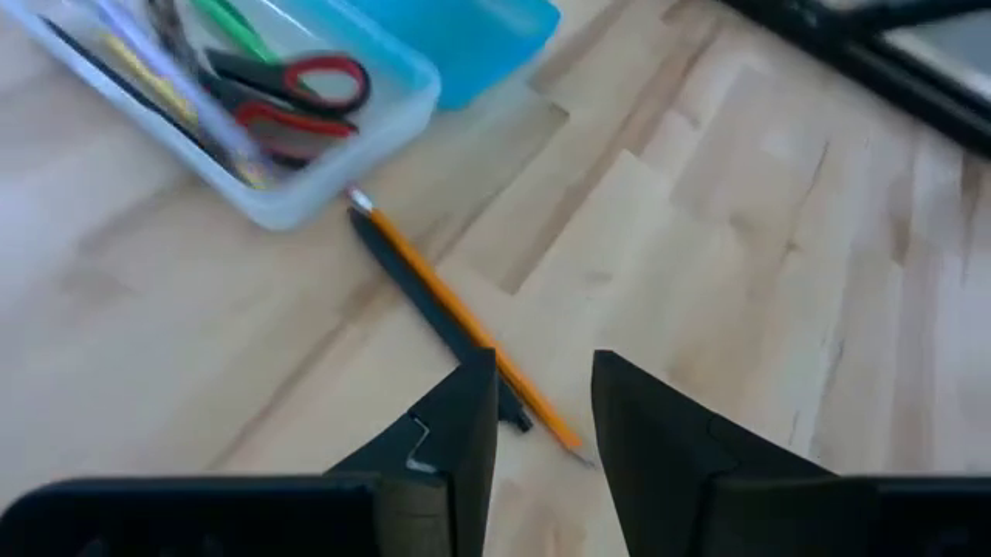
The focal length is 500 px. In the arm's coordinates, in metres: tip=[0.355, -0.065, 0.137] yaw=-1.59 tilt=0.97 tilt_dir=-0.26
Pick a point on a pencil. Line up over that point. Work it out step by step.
Pencil: pixel (448, 297)
Where the gripper would land: (424, 489)
Gap right in the image: about 0.003 m
Gap up in the image: about 0.093 m
Image right, in the arm's axes = (cos(yaw), sin(yaw)) = (cos(-1.59), sin(-1.59)) = (-0.019, -1.000)
Image up, in the arm's axes = (-sin(yaw), cos(yaw)) = (1.000, -0.019)
Move = gap right * image right + gap up * image up = 0.003 * (-0.019, -1.000) + 0.093 * (1.000, -0.019) = (0.093, -0.005) m
Target = tip + move = (0.355, -0.065) + (0.093, -0.005) = (0.448, -0.070) m
Length of the move = sqrt(0.093^2 + (-0.005)^2) = 0.093 m
Lined up already (within 0.02 m)? 0.093 >= 0.02, so no
